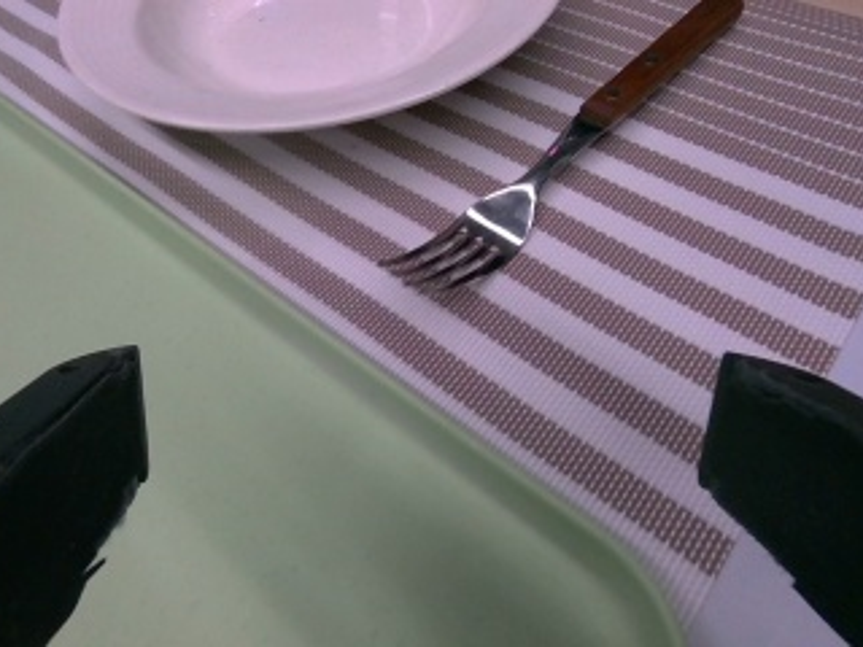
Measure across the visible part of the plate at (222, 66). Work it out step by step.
Physical size ≈ 15.6 cm
Edge pixels: (68, 66), (492, 66)
Apparent size = 492 − 68 = 424 px
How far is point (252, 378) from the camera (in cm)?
17.6
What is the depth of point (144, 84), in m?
0.216
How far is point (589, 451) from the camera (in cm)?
15.7
